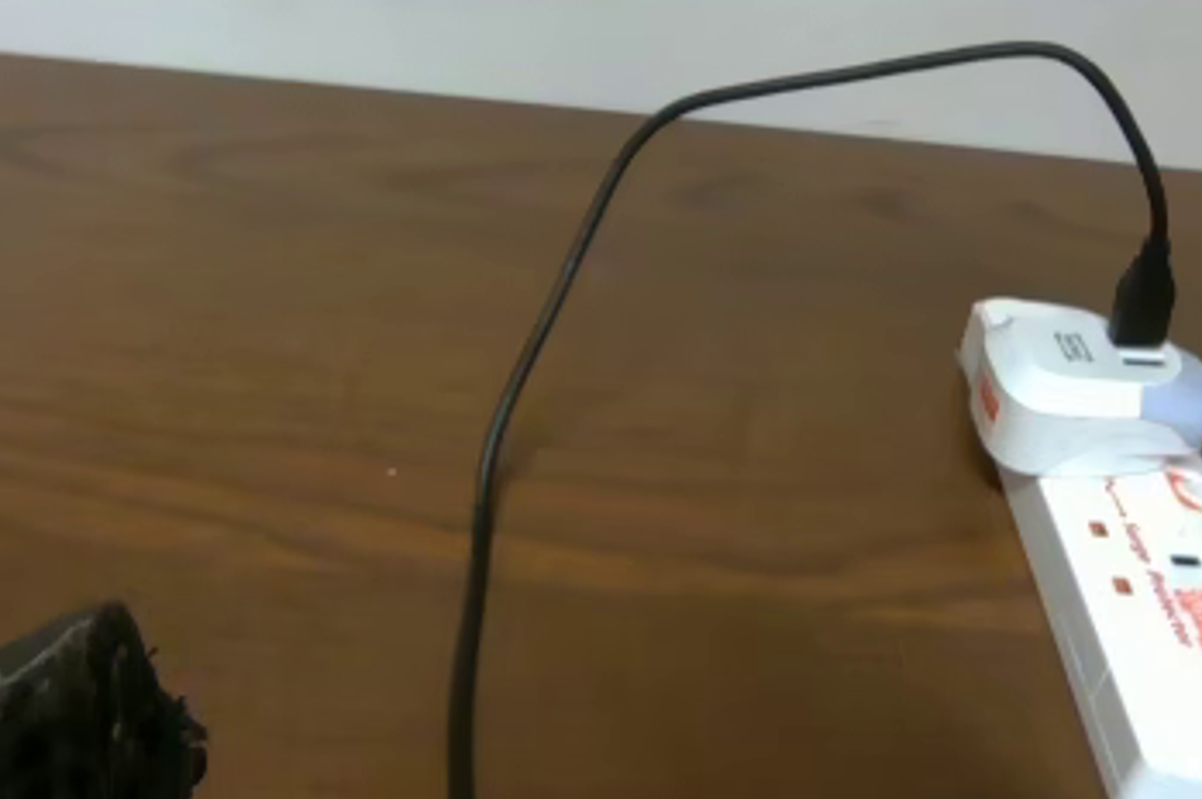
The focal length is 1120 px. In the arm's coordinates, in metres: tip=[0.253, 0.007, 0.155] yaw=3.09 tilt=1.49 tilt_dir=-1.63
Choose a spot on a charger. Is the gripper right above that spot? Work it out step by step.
Charger: pixel (1083, 370)
Spot straight below the gripper: below the picture
Gap right in the picture ≈ 0.124 m
Gap up in the picture ≈ 0.216 m
Picture right, in the arm's axes = (cos(yaw), sin(yaw)) = (cos(3.09), sin(3.09)) = (-0.999, 0.052)
Picture up, in the arm's axes = (-sin(yaw), cos(yaw)) = (-0.052, -0.999)
Move = gap right × picture right + gap up × picture up = 0.124 × (-0.999, 0.052) + 0.216 × (-0.052, -0.999) = (-0.135, -0.209) m
New position = tip + move = (0.253, 0.007) + (-0.135, -0.209) = (0.118, -0.202) m
Length of the move = √((-0.135)² + (-0.209)²) = 0.249 m
Lined up (within 0.02 m)? 0.249 ≥ 0.02, so no
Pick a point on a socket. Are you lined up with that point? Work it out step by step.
Socket: pixel (1169, 607)
Spot straight below the gripper: below the picture
Gap right in the picture ≈ 0.138 m
Gap up in the picture ≈ 0.155 m
Picture right, in the arm's axes = (cos(yaw), sin(yaw)) = (cos(3.09), sin(3.09)) = (-0.999, 0.052)
Picture up, in the arm's axes = (-sin(yaw), cos(yaw)) = (-0.052, -0.999)
Move = gap right × picture right + gap up × picture up = 0.138 × (-0.999, 0.052) + 0.155 × (-0.052, -0.999) = (-0.146, -0.148) m
New position = tip + move = (0.253, 0.007) + (-0.146, -0.148) = (0.107, -0.141) m
Length of the move = √((-0.146)² + (-0.148)²) = 0.208 m
Lined up (within 0.02 m)? 0.208 ≥ 0.02, so no
